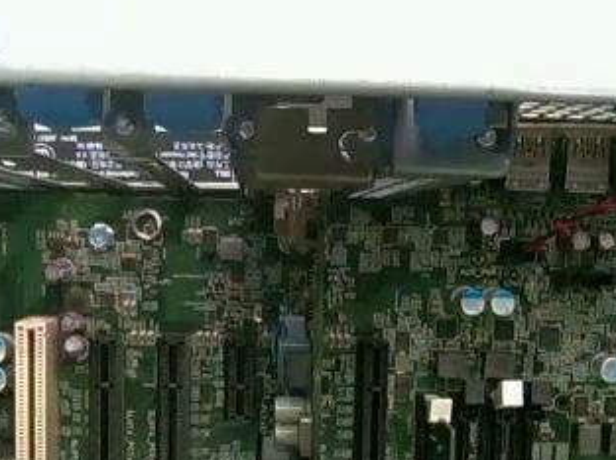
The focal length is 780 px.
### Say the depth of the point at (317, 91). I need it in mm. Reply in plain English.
Approximately 92 millimeters.

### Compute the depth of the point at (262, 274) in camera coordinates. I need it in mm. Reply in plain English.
It's roughly 241 millimeters from the lens.

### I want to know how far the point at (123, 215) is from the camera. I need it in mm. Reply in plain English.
Roughly 238 millimeters from the viewpoint.

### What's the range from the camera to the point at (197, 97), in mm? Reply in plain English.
Somewhere near 120 millimeters.

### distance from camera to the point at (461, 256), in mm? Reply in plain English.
Looks like 245 millimeters.

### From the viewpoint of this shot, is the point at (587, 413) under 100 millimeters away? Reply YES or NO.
NO.

